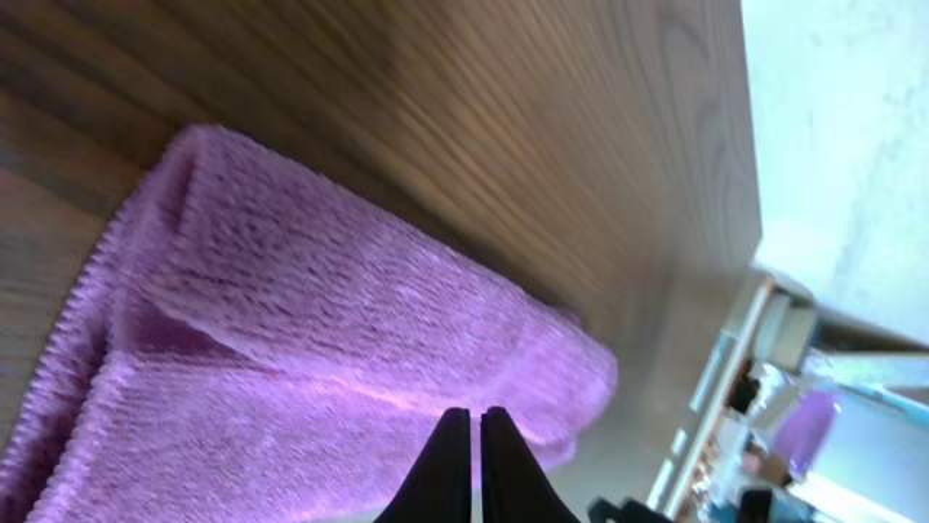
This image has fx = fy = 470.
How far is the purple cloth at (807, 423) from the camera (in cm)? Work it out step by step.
Physical size ≈ 24.1 cm
Edges: (785, 463), (824, 393)
Apparent size = √((824 − 785)² + (463 − 393)²) = 80 px
Depth = focal length × physical size / apparent size = 470 × 24.1 / 80 = 141.6 cm
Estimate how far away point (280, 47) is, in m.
0.129
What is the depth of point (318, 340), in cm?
13.0
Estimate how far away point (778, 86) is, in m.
0.488
